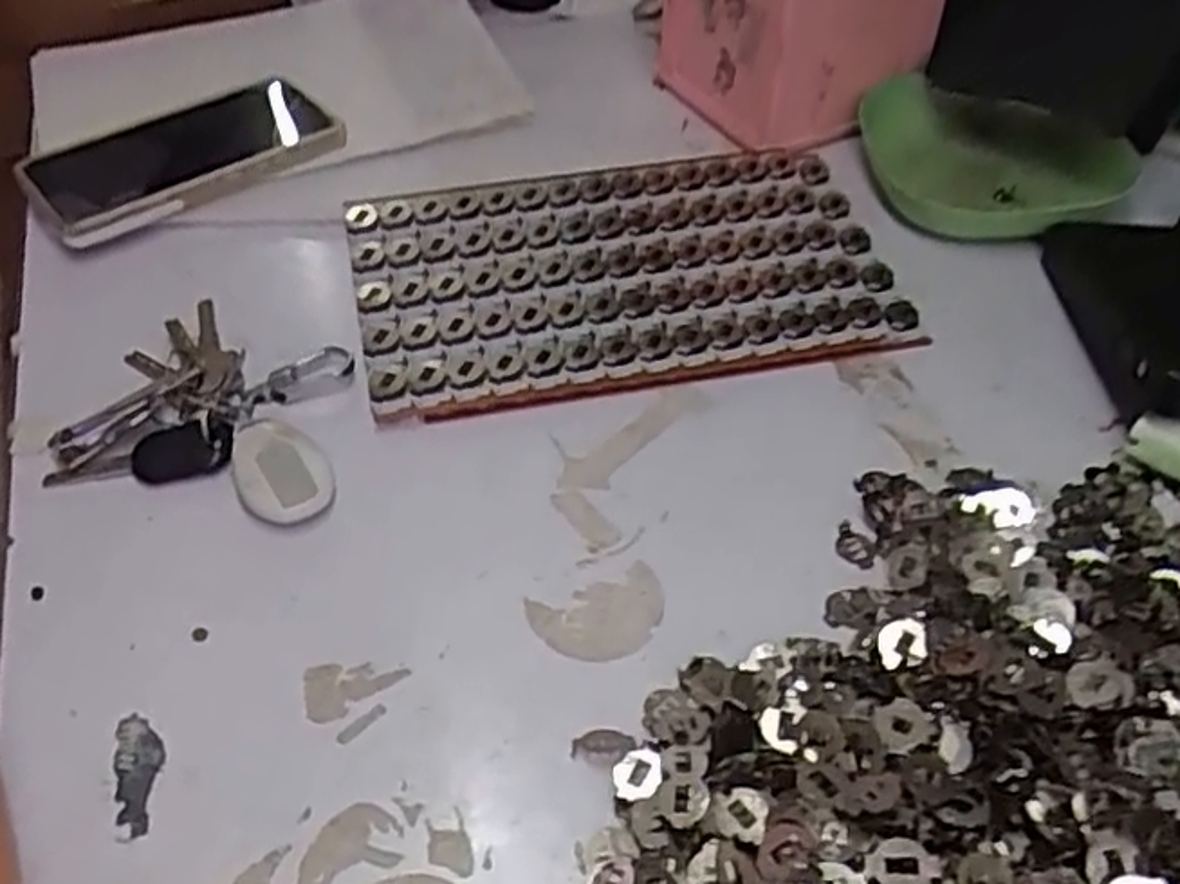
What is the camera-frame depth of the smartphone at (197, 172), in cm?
60.6
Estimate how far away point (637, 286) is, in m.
0.527
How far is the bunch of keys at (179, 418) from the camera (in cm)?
48.1
